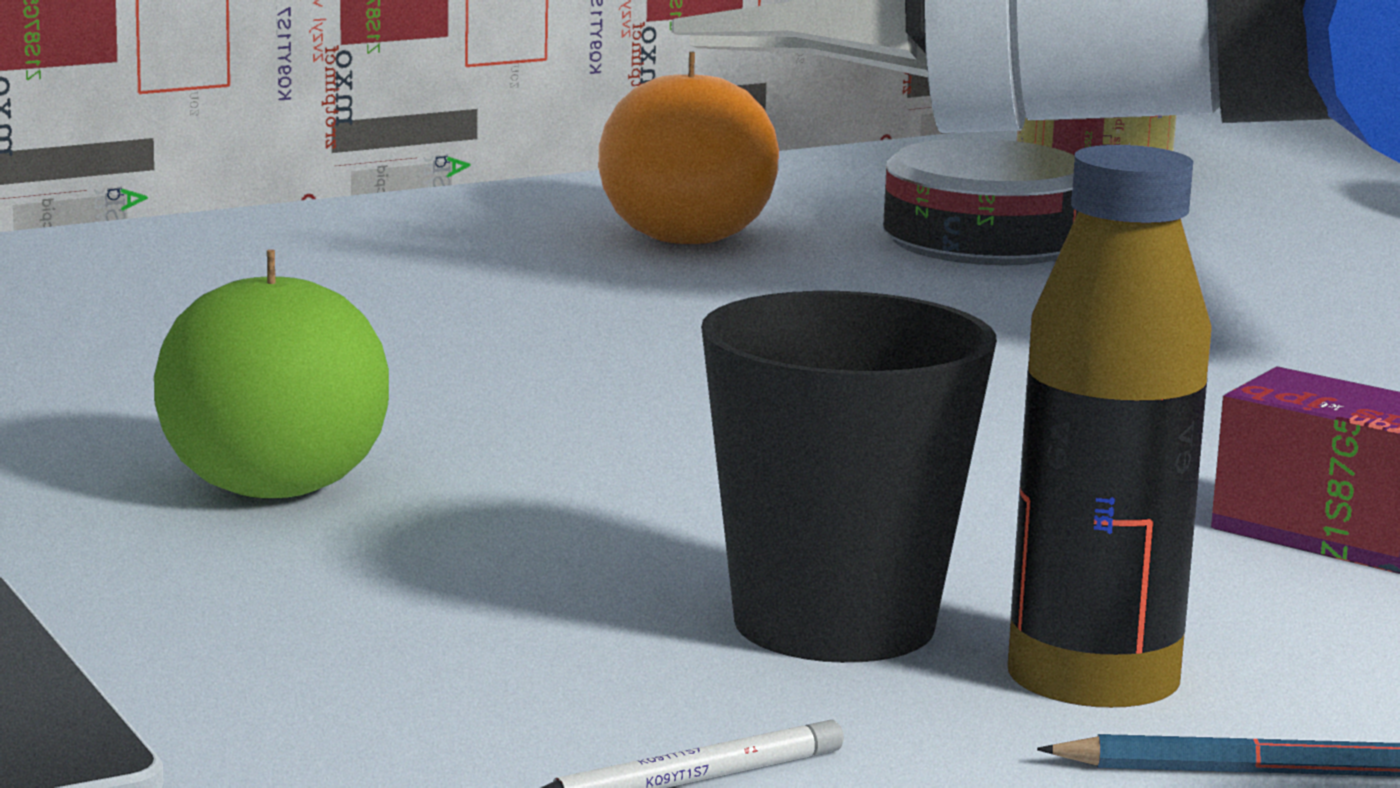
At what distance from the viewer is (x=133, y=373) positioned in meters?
1.025

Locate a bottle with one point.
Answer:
[1112, 441]

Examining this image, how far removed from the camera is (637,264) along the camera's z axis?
3.884 feet

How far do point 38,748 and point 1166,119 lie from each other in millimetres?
778

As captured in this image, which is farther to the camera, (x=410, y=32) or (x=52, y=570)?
(x=410, y=32)

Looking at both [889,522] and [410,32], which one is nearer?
[889,522]

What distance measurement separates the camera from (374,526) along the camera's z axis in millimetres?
887

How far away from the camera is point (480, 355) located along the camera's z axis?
41.66 inches

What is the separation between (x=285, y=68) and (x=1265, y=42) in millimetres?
655

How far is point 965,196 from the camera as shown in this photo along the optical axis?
1.190 metres

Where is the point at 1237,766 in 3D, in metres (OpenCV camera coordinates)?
(0.134, 0.093, 0.736)

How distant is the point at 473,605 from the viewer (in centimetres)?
82.9

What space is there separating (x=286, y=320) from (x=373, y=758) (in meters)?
0.191

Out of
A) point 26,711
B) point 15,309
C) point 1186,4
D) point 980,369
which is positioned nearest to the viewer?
point 26,711

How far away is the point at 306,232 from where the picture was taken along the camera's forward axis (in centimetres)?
121.5

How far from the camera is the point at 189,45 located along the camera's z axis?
1480 mm

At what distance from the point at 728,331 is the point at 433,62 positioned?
76.7 centimetres

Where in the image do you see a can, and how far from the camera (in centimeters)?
(980,201), 118.9 centimeters

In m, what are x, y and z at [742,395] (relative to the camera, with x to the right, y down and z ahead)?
(0.011, 0.000, 0.778)
